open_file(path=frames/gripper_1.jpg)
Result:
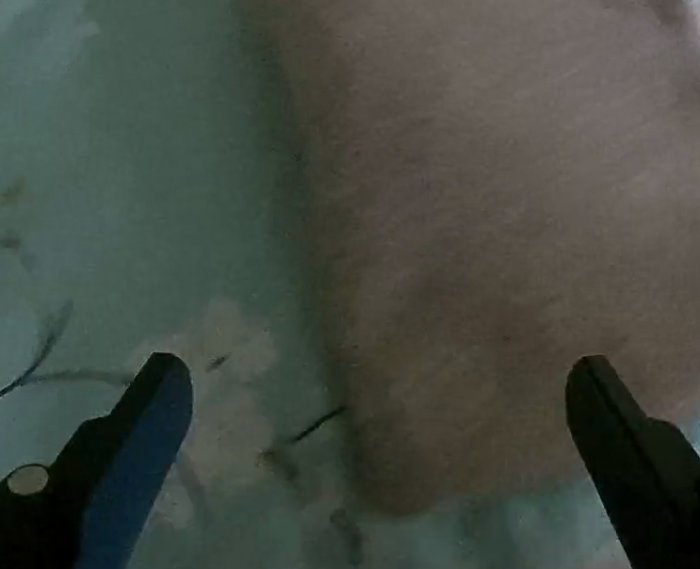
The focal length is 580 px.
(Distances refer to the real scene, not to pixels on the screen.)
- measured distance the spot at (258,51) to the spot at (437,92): 4 inches
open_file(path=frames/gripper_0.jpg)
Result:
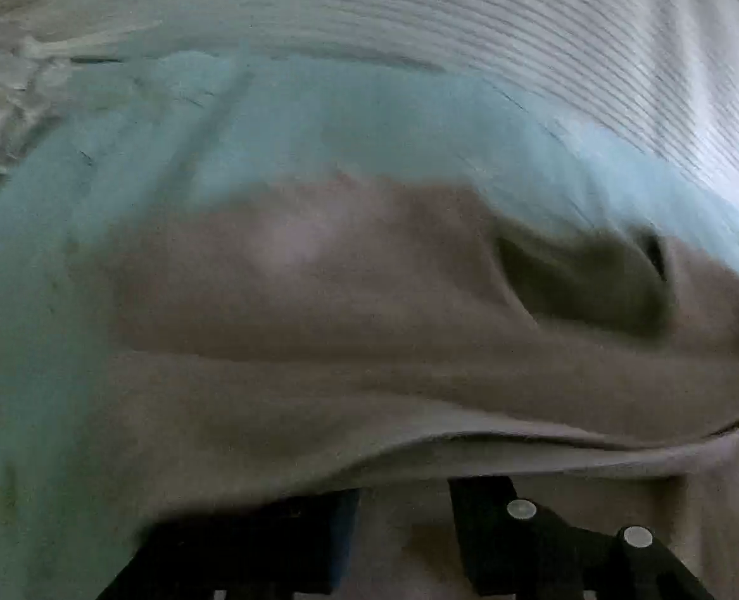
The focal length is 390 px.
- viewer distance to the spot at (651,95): 11 inches
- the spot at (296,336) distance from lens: 6 inches
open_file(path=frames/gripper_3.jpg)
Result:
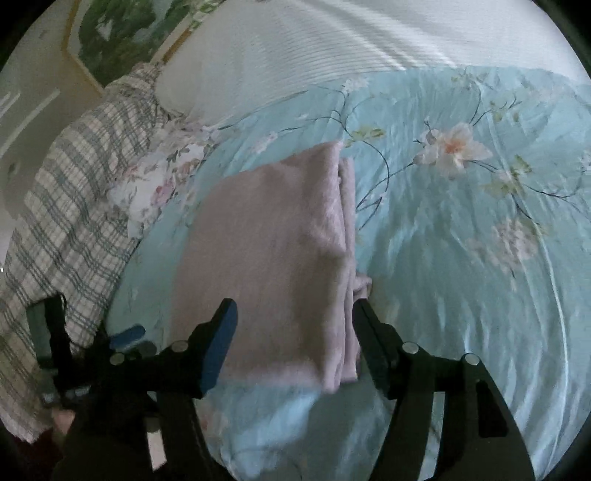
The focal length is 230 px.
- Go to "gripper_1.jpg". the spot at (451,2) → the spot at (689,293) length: 6 inches
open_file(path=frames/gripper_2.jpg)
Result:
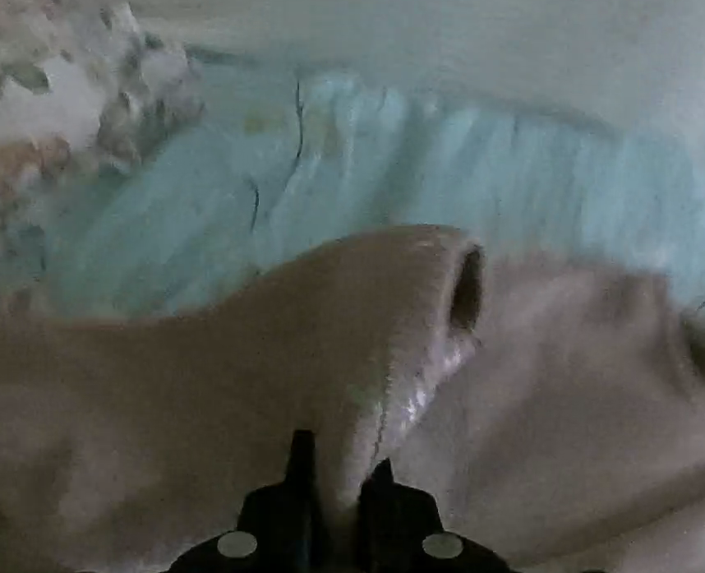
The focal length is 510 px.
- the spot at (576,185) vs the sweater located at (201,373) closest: The sweater located at (201,373)
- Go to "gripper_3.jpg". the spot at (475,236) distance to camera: 6 inches
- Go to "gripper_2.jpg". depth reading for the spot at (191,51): 14 inches
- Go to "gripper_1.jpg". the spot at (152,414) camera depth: 4 inches
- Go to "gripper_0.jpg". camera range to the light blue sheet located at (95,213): 7 inches
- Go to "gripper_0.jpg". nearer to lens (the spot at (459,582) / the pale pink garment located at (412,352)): The spot at (459,582)
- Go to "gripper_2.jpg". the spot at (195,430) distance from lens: 5 inches
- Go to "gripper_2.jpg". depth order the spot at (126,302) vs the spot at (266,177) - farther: The spot at (266,177)
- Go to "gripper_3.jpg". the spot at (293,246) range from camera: 8 inches
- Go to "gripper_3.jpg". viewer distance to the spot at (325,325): 6 inches
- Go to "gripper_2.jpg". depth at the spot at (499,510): 7 inches
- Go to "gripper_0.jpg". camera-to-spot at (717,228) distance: 12 inches
